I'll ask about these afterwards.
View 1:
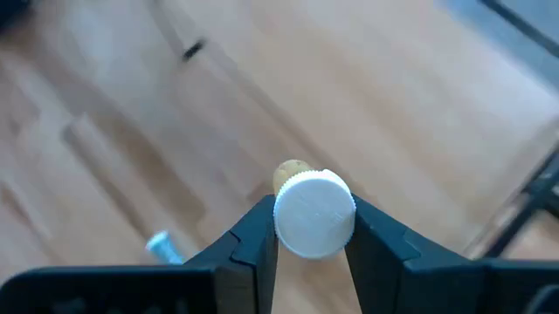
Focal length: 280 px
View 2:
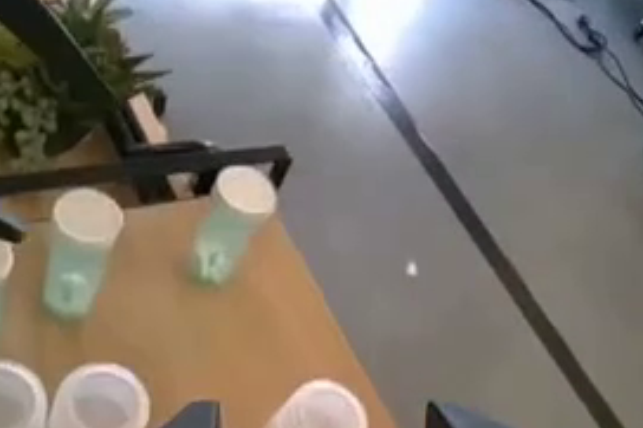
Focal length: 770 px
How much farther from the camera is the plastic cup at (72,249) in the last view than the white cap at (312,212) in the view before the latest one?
21.0 cm

